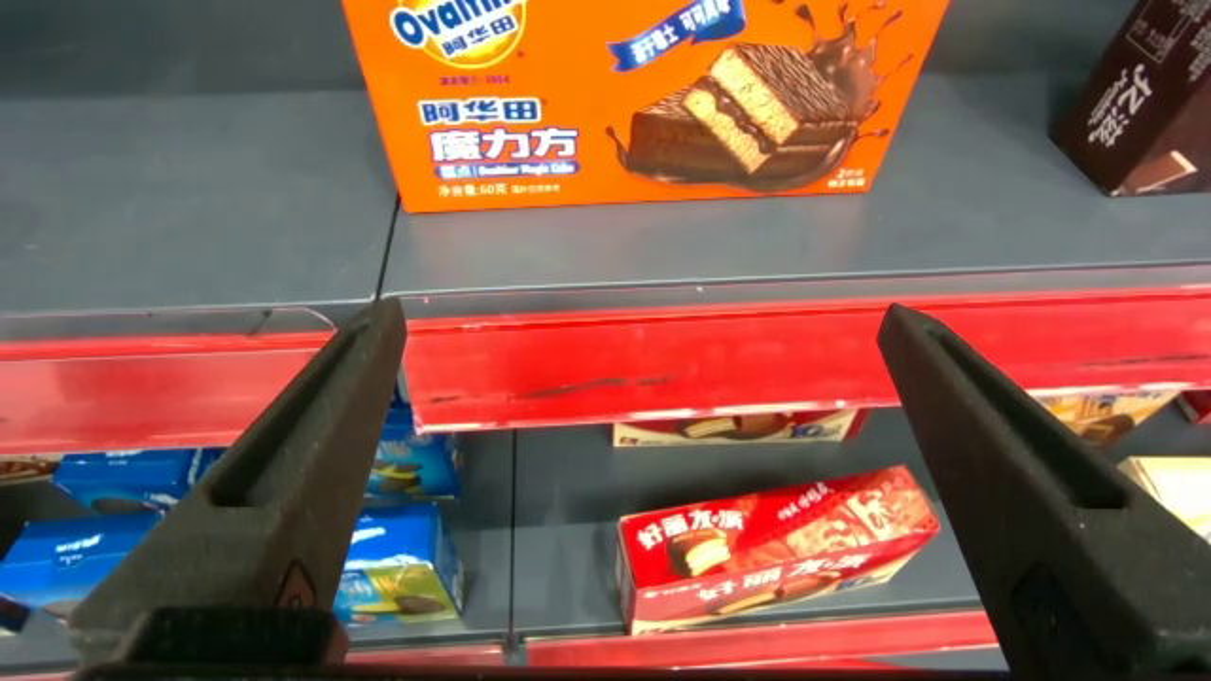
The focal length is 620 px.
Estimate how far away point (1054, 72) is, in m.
0.289
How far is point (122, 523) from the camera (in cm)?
42.7
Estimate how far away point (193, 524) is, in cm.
7.1
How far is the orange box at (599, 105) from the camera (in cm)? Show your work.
True size ≈ 17.1 cm
Opposite edges: (375, 105), (903, 105)
Apparent size = 903 - 375 = 528 px
Distance from the camera = focal length × true size / apparent size = 620 × 17.1 / 528 = 20.1 cm
